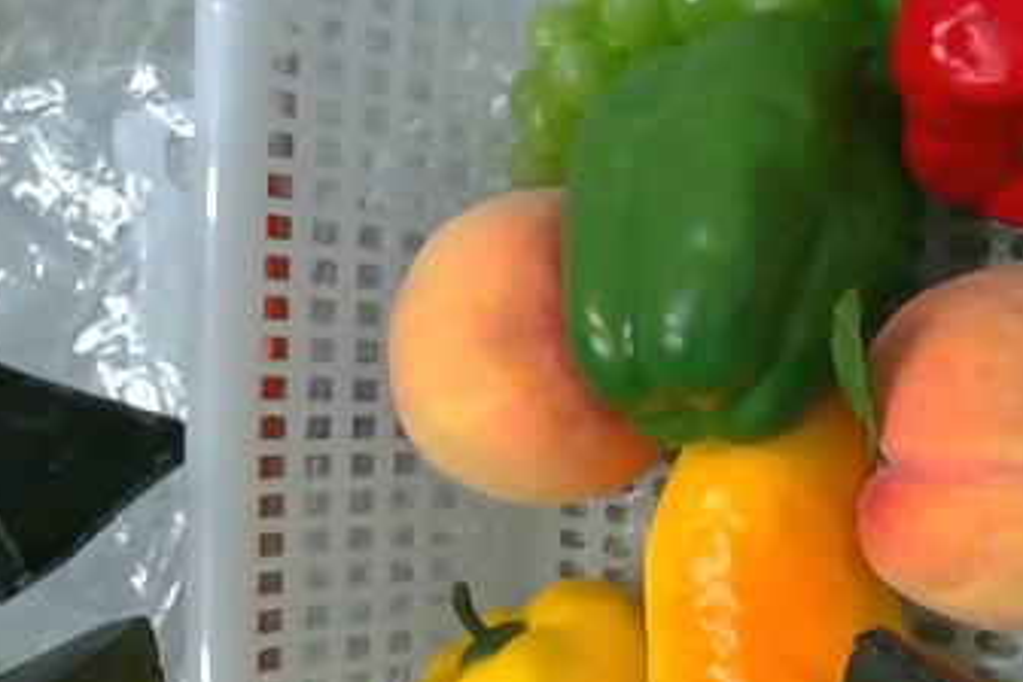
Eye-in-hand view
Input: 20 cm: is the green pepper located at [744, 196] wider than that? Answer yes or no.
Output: no
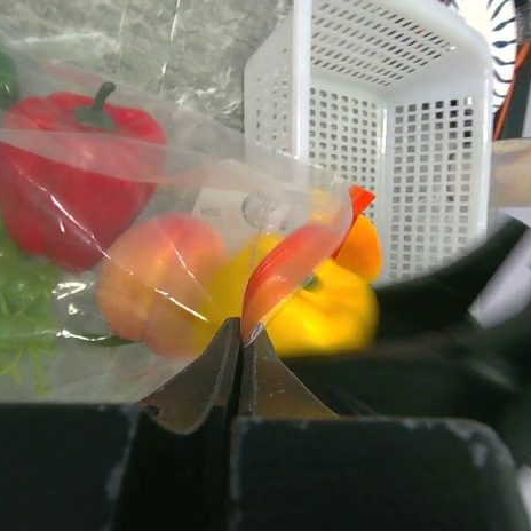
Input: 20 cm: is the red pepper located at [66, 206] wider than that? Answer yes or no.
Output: no
